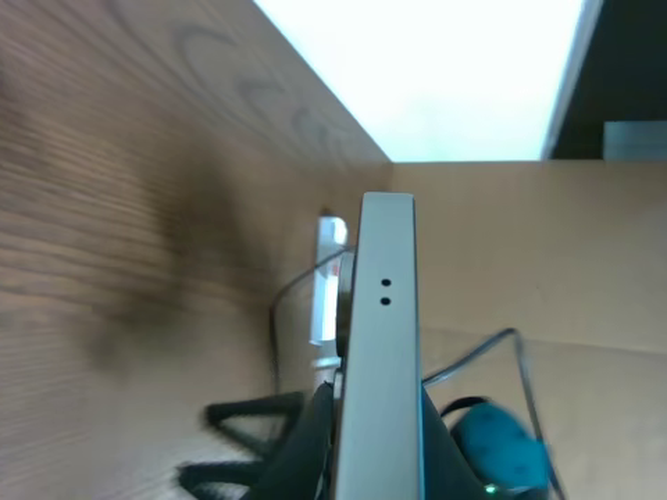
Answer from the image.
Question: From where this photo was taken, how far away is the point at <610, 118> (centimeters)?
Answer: Approx. 96.5 centimeters

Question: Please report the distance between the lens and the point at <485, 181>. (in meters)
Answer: Approx. 1.049 meters

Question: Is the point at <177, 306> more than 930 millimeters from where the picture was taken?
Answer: No

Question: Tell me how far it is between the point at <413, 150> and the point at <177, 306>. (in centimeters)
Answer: Approx. 75.3 centimeters

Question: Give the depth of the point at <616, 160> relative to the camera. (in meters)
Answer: Approx. 0.945 meters

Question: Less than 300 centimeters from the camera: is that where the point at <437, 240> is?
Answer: Yes

